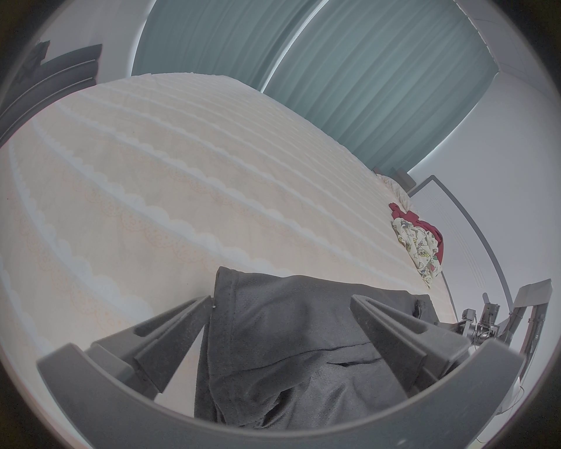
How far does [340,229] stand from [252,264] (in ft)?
0.649

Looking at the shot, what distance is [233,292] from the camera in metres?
0.111

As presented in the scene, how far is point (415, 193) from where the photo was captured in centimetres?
131.4

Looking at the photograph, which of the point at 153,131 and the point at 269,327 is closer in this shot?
the point at 269,327

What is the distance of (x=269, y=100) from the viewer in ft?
2.567

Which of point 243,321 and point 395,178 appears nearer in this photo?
point 243,321

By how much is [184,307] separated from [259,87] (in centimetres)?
156.5

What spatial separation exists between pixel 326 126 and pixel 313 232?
144.5 cm

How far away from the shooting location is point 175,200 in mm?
138

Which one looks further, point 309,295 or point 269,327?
point 309,295

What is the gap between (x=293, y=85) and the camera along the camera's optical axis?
3.308 ft

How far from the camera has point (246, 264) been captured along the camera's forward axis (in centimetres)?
14.3

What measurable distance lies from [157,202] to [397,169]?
2170 millimetres

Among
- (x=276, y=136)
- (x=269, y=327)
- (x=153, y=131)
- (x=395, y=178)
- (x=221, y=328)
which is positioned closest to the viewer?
(x=221, y=328)

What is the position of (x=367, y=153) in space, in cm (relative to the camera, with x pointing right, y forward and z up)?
(93.3, 139.9, 76.4)

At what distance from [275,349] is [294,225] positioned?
0.151m

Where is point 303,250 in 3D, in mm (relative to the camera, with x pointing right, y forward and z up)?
(31, 196, -34)

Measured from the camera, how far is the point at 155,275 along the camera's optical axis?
9.3 centimetres

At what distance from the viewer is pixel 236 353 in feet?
0.287

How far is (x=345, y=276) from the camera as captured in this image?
21.1 cm

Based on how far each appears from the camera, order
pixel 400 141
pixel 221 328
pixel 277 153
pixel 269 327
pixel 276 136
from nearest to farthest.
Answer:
pixel 221 328 < pixel 269 327 < pixel 277 153 < pixel 276 136 < pixel 400 141

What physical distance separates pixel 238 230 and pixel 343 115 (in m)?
1.552

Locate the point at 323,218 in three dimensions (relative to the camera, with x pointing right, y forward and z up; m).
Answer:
(0.079, 0.267, 0.010)
